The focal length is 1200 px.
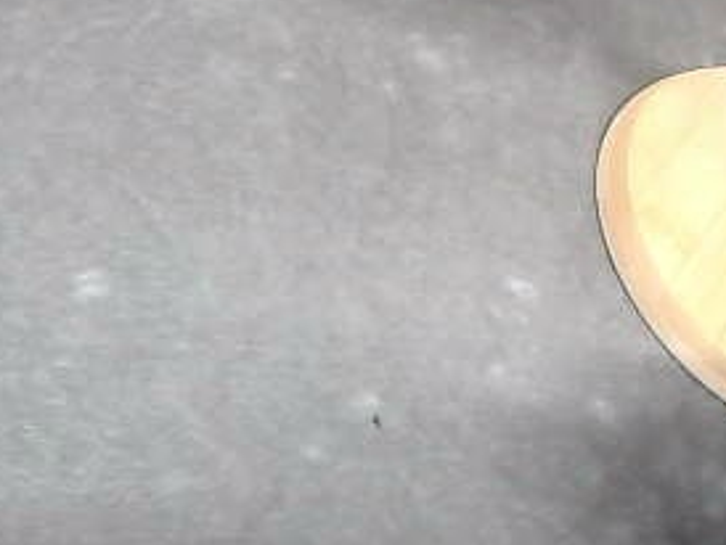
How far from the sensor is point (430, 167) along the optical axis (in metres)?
0.378

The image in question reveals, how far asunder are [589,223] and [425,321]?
77 millimetres

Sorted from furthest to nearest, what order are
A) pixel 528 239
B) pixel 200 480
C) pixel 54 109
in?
pixel 528 239 > pixel 54 109 > pixel 200 480

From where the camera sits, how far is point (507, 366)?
1.137 feet

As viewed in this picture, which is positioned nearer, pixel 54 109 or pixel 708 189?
pixel 54 109

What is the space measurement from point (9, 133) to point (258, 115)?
70 mm

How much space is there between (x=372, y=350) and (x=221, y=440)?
51mm

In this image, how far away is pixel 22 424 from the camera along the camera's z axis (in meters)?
0.291

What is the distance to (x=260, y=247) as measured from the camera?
34.0cm

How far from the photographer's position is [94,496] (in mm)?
287

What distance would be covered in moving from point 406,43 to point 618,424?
0.146 metres

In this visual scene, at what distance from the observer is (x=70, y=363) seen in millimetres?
303

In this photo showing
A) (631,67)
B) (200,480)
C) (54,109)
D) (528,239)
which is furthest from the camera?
(631,67)

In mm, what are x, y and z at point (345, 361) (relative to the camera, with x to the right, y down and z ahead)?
(-5, 24, 329)

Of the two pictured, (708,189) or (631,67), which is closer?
(708,189)

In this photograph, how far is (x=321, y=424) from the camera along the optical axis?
31.7 centimetres

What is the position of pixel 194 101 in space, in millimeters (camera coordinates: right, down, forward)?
(-48, -49, 360)

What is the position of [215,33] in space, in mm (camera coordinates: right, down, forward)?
(-44, -72, 377)

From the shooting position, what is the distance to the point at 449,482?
31.9 cm

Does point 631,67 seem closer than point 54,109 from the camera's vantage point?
No

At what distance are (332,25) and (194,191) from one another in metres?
0.086

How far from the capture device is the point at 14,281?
1.017ft

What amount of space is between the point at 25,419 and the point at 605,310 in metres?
0.174
